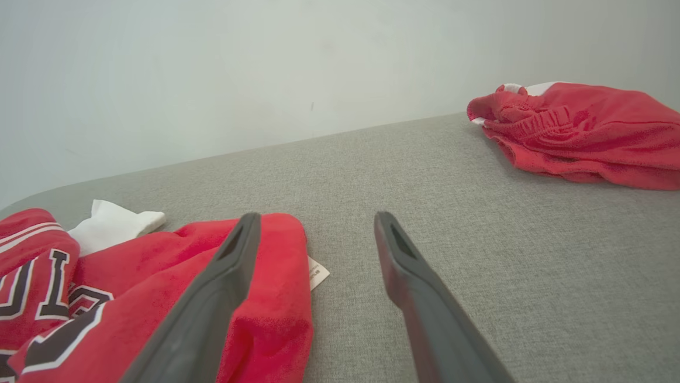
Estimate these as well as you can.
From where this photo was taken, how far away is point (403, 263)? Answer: 8.6 cm.
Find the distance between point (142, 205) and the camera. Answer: 30.7 cm.
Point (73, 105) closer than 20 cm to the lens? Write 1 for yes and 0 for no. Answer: 0
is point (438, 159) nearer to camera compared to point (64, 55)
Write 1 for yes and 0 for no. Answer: 1
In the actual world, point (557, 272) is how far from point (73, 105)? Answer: 78.7 cm.
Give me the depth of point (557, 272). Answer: 16.7 cm.
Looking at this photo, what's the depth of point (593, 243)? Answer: 17.9 cm.
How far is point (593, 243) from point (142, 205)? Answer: 39.8 cm.
